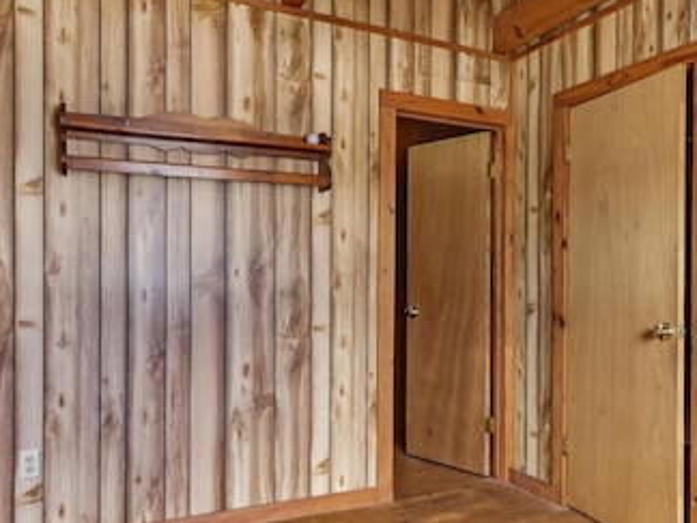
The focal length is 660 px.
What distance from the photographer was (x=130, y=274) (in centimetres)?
299

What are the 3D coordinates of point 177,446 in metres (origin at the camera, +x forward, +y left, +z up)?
(3.04, 0.75, -0.83)

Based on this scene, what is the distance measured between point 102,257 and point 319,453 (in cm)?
135

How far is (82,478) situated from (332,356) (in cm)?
119

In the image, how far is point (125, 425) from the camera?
2965 mm

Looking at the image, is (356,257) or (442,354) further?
(442,354)

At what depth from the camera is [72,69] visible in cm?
293

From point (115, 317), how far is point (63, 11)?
126cm

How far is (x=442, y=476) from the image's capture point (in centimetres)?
382

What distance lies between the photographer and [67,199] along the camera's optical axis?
291 cm

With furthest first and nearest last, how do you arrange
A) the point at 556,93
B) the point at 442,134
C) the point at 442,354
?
the point at 442,134 > the point at 442,354 > the point at 556,93

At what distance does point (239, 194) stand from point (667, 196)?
1.89 m

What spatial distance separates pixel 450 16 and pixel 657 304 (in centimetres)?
195

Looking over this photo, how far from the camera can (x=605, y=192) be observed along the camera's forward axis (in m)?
2.99

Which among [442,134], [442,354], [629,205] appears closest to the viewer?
[629,205]

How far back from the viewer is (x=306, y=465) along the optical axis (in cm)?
325

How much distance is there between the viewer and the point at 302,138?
323 centimetres

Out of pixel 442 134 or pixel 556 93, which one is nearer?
pixel 556 93

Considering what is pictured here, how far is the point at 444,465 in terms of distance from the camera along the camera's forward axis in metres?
4.04

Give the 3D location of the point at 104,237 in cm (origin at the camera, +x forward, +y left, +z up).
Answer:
(295, 100, 9)

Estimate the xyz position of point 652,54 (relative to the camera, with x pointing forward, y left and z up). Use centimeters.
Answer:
(276, -132, 89)

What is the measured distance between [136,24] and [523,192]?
206 centimetres

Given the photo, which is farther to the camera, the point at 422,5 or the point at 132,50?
the point at 422,5
